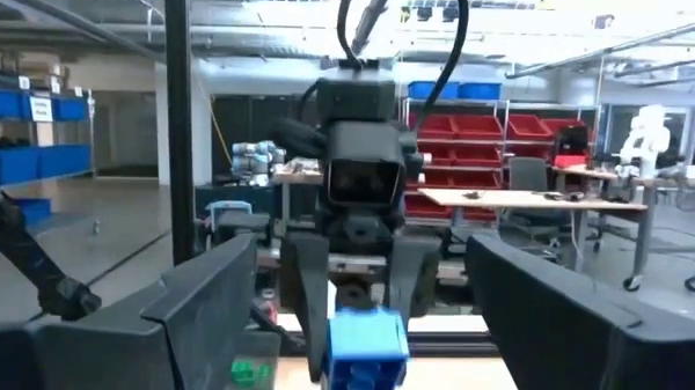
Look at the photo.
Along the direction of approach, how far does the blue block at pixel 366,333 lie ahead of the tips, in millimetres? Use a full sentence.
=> Counting only the direction the gripper points, the blue block at pixel 366,333 is ahead of the jaw tips by 28 mm.
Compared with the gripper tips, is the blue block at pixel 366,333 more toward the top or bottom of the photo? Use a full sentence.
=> The blue block at pixel 366,333 is closer to the bottom edge than the gripper tips.
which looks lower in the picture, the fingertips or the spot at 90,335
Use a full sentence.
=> In the picture, the spot at 90,335 appears lower than the fingertips.
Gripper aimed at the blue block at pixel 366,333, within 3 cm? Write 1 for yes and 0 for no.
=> 0
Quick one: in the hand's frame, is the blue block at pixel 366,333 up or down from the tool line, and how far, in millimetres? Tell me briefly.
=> Move 57 mm down.
